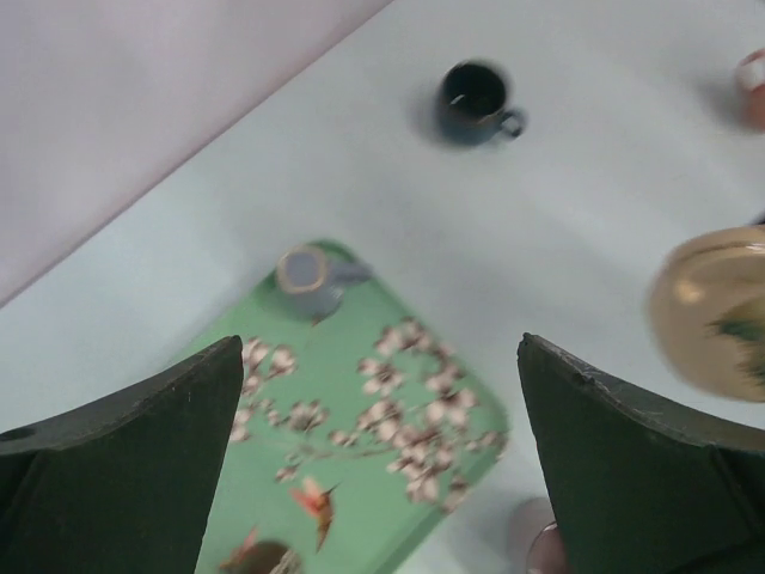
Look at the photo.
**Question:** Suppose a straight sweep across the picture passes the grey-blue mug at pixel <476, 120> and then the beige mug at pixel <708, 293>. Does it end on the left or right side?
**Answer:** Right

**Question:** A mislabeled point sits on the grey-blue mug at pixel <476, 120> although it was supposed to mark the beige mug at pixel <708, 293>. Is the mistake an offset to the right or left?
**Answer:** Left

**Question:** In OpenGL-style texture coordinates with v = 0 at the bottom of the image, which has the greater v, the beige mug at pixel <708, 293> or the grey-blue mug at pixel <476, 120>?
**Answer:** The grey-blue mug

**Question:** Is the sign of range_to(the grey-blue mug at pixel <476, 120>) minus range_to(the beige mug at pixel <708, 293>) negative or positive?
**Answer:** Positive

